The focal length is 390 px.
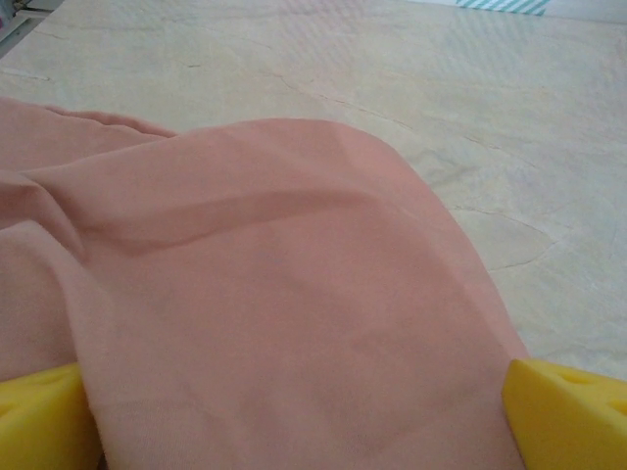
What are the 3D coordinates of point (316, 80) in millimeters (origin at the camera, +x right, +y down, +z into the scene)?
(7, -113, 278)

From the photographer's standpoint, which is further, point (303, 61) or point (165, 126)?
point (303, 61)

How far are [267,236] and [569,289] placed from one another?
150mm

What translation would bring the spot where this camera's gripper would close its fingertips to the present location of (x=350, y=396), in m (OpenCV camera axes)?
(0.010, 0.007, 0.008)

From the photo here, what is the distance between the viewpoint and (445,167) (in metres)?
0.23

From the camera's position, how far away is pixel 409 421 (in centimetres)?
9.7

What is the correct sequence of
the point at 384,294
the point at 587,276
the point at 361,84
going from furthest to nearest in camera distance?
the point at 361,84
the point at 587,276
the point at 384,294

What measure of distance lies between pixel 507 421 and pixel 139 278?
11.5 centimetres

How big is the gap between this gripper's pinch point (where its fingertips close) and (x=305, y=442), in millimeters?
14

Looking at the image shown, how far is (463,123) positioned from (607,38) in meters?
0.23

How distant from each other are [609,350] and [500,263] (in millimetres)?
56

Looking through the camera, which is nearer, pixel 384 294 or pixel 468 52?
pixel 384 294

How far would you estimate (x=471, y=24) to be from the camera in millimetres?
353

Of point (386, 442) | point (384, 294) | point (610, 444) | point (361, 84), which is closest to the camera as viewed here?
point (610, 444)

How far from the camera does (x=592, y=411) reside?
6.6 cm

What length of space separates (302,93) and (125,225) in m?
0.17

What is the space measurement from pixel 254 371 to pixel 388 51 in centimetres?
29.1

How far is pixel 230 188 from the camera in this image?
14.6 centimetres

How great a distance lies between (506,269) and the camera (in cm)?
18.8

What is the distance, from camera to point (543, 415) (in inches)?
3.13

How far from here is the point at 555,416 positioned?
75 millimetres

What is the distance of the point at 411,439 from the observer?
0.10 m

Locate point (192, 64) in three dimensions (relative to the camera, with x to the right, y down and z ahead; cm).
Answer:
(-8.5, -12.6, 28.0)

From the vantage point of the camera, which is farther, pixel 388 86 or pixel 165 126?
pixel 388 86

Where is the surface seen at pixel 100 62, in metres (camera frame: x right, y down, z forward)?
(-0.150, -0.126, 0.275)

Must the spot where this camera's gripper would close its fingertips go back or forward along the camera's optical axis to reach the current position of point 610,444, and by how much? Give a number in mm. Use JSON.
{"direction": "back", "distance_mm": 30}

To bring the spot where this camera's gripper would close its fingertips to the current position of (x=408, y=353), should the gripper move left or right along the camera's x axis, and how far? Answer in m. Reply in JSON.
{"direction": "right", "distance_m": 0.028}
